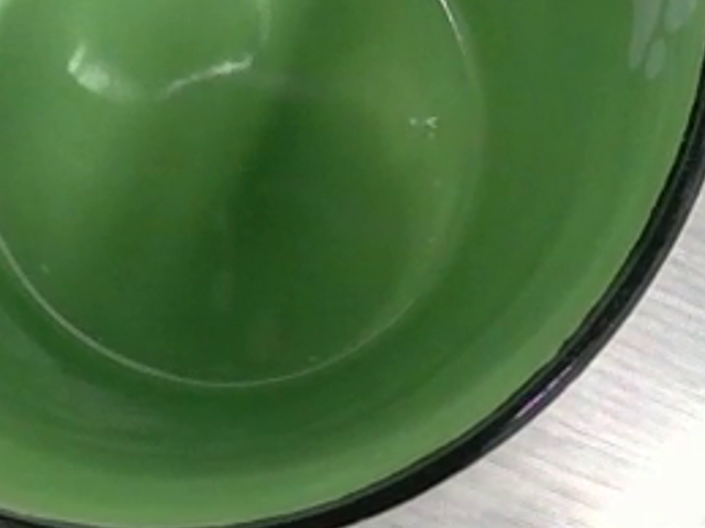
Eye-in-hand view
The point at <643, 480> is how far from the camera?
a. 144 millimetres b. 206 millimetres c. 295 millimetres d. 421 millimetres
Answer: b. 206 millimetres
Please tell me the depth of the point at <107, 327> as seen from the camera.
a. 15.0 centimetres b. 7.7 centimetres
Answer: a. 15.0 centimetres
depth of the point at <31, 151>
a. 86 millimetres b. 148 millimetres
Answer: b. 148 millimetres
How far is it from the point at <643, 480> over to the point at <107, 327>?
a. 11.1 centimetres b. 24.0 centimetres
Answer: a. 11.1 centimetres
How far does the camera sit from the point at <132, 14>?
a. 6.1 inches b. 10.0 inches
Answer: a. 6.1 inches
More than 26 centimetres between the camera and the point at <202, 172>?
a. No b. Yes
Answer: a. No
